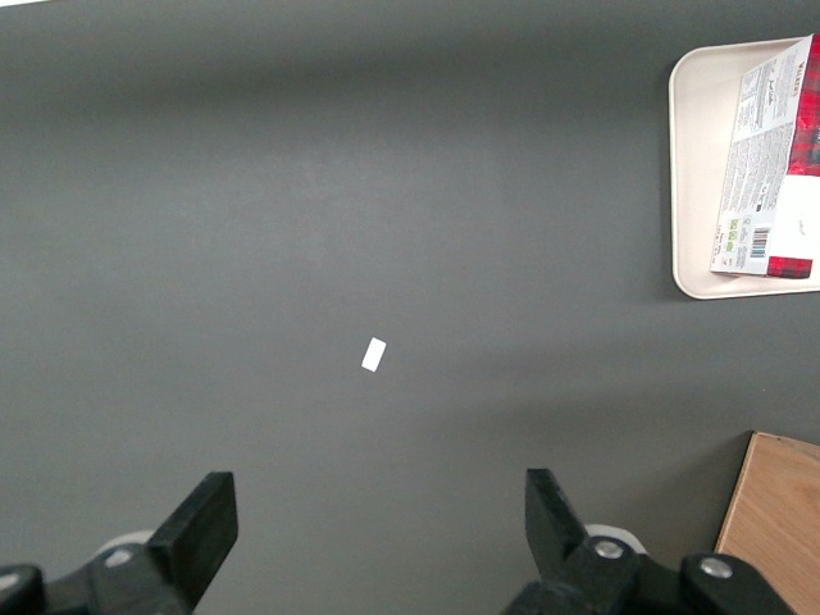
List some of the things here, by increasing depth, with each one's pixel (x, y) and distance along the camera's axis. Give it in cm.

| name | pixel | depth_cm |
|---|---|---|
| red and white box | [769, 224] | 45.5 |
| white plastic tray | [705, 85] | 51.8 |
| small white paper piece | [376, 350] | 57.6 |

